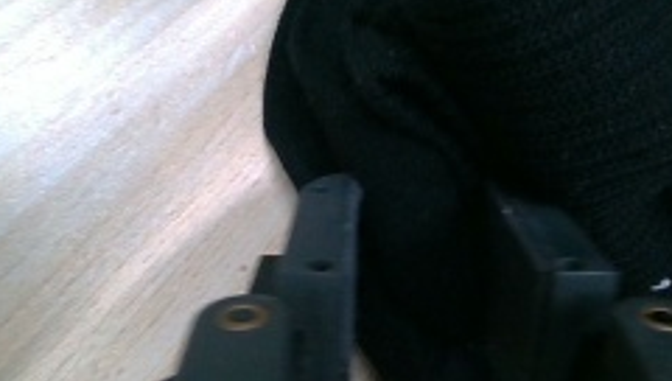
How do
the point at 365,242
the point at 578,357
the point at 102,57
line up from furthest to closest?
the point at 102,57
the point at 365,242
the point at 578,357

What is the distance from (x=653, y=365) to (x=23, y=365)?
8.6cm

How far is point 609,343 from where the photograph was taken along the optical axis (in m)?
0.06

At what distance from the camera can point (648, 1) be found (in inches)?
2.92

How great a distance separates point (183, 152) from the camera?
0.11 m

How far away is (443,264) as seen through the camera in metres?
0.08

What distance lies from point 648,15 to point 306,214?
1.96 inches

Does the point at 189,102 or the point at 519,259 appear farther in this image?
the point at 189,102

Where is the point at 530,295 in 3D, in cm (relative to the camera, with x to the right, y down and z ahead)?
(2.1, 1.1, 6.4)

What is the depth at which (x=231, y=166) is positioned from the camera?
11.2 cm

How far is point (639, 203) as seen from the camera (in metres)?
0.08

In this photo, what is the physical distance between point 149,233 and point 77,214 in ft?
0.04

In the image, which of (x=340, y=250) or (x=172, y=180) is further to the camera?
(x=172, y=180)

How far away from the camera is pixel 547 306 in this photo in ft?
0.20

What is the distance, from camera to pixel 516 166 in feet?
0.27

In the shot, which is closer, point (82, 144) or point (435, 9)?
point (435, 9)

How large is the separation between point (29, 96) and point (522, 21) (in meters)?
0.08

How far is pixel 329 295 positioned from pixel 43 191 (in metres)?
0.06

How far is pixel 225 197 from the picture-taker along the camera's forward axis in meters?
0.11

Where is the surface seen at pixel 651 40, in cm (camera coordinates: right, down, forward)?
(4.0, -1.9, 7.5)

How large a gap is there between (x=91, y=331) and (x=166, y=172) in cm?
2.9

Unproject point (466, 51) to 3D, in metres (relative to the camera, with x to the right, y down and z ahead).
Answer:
(0.017, -0.018, 0.081)

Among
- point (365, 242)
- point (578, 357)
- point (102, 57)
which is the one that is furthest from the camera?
point (102, 57)
